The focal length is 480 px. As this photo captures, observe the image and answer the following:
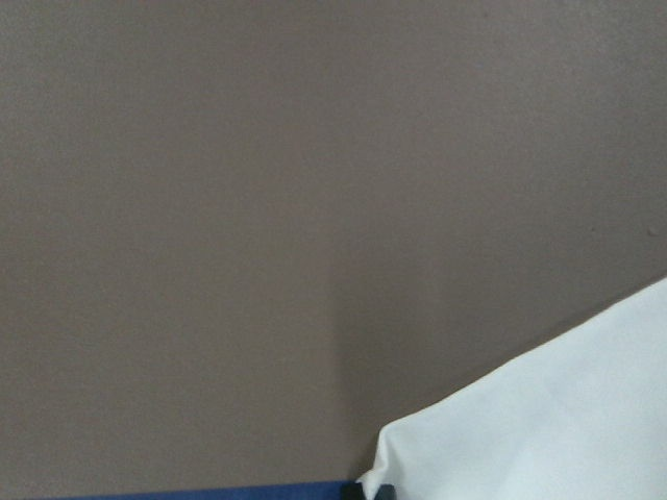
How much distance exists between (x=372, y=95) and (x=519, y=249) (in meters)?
0.07

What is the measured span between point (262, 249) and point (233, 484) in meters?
0.07

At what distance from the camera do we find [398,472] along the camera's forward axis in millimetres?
155

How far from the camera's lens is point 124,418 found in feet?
0.50

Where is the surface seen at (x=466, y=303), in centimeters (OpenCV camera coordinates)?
(4.4, 1.7, 16.1)

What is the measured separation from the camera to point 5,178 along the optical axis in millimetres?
155

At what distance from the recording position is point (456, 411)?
0.16 meters

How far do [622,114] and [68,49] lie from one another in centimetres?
18.9

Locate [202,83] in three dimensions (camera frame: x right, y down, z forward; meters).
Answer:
(-0.044, -0.056, 0.161)

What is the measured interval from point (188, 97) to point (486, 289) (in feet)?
0.39

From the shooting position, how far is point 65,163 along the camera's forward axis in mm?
156

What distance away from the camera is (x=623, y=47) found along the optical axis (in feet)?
0.56

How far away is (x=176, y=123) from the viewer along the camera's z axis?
15.9cm

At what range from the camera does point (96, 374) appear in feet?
0.50

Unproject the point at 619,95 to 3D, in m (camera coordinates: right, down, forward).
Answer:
(0.100, -0.055, 0.169)

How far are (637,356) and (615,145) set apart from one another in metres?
0.07

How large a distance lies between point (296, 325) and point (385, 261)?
0.04 m

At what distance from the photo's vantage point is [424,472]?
15.5 cm
